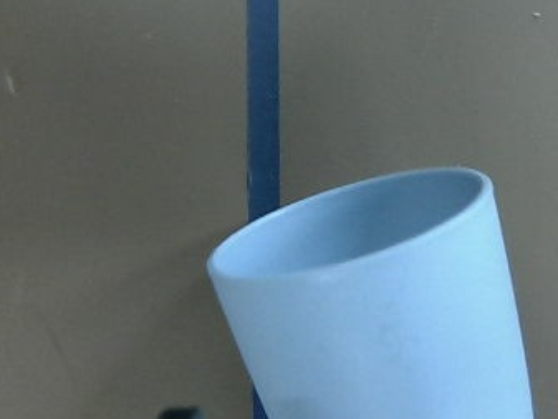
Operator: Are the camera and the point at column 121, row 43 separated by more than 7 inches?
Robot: yes
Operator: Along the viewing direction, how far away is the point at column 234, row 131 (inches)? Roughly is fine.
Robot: 9 inches
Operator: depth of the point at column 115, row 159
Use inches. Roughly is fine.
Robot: 9 inches
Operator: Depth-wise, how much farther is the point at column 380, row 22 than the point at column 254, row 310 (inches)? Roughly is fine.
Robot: 2 inches
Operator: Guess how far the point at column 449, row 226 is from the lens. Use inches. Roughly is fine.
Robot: 7 inches
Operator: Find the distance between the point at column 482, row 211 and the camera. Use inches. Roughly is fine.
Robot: 7 inches
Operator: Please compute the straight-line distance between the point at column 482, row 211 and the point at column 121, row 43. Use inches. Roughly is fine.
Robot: 5 inches
